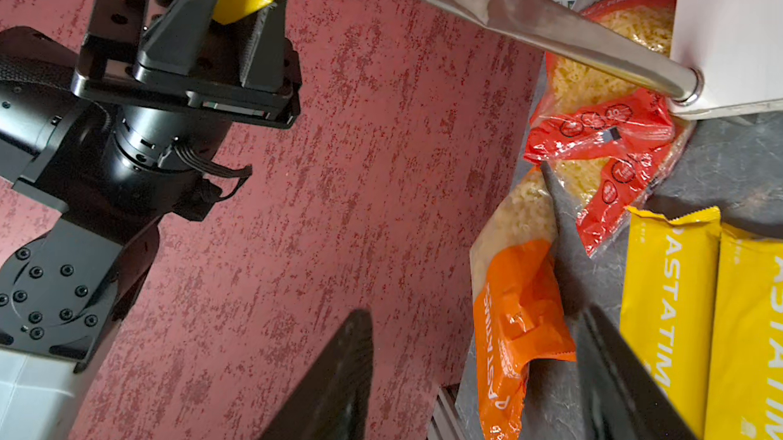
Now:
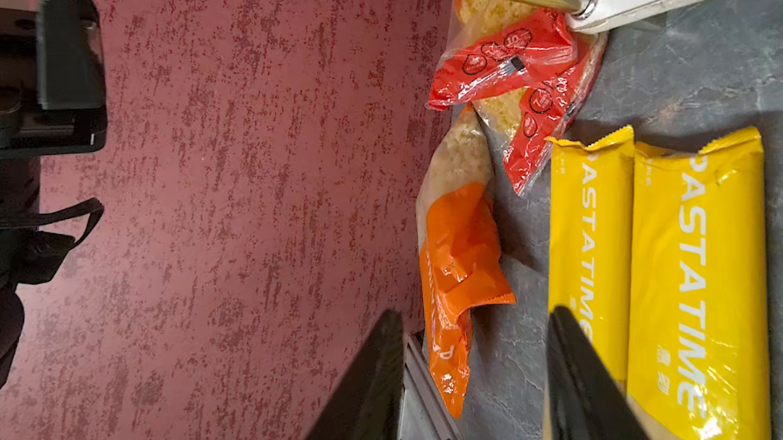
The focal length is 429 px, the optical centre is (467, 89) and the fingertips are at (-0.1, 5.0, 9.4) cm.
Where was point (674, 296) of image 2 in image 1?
[762, 371]
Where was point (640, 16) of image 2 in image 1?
[743, 111]
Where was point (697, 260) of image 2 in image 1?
out of view
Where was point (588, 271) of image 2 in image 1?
[666, 339]
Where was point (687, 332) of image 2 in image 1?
[774, 406]
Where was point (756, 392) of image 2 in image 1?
out of view
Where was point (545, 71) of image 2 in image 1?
[639, 145]
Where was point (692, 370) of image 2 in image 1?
out of view
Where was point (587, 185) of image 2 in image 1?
[670, 256]
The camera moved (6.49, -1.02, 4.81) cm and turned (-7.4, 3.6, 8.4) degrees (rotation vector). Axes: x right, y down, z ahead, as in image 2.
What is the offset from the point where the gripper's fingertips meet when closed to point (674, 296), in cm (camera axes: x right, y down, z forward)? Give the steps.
Match in image 1: (762, 371)
Lens distortion: small
Without the rotation = (762, 371) rotated by (7.4, -3.6, -8.4) degrees = (737, 250)
Shift in x = 737 - 674 = 63 px
Pixels from centre = 737 - 467 = 270 px
Depth = (focal length × move right - pixels from centre × move ahead) / shift = (429 × 6.49 - 270 × 4.81) / 63 = (2784.21 - 1298.7) / 63 = 1485.51 / 63 = 23.6 cm
Right of the camera ≈ 11.4 cm
Down from the camera ≈ 10.6 cm
Offset = (right, down, depth) - fingertips = (11.4, 10.6, 23.6) - (-0.1, 5.0, 9.4) = (11.5, 5.6, 14.2) cm
Between the fingers? no
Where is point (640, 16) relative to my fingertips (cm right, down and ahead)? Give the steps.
Match in image 1: (743, 111)
Lens distortion: small
Without the rotation = (743, 111) rotated by (7.4, -3.6, -8.4) degrees = (705, 18)
Shift in x = 705 - 640 = 65 px
Pixels from centre = 705 - 467 = 238 px
Depth = (focal length × move right - pixels from centre × move ahead) / shift = (429 × 6.49 - 238 × 4.81) / 65 = (2784.21 - 1144.78) / 65 = 1639.43 / 65 = 25.2 cm
Right of the camera ≈ 10.2 cm
Down from the camera ≈ -4.0 cm
Offset = (right, down, depth) - fingertips = (10.2, -4.0, 25.2) - (-0.1, 5.0, 9.4) = (10.3, -9.0, 15.8) cm
Between the fingers? no
